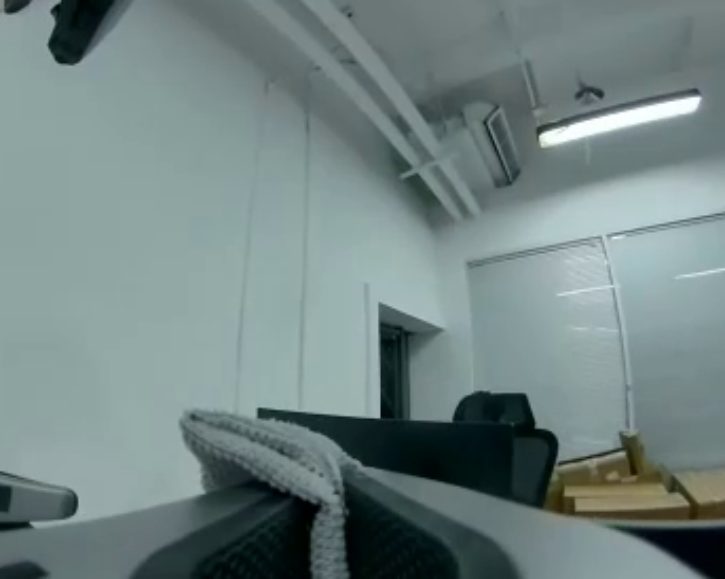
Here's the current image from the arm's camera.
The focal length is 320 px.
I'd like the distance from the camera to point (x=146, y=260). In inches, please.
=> Point (x=146, y=260) sits about 33.5 in away.
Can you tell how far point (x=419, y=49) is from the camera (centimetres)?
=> Around 204.3 cm.
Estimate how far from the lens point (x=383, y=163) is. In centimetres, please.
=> Around 243.4 cm.
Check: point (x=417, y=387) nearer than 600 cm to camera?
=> Yes.
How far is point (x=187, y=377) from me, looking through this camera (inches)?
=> The camera is 35.0 in from point (x=187, y=377).
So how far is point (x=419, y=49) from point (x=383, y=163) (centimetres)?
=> Roughly 89.1 cm in a straight line.
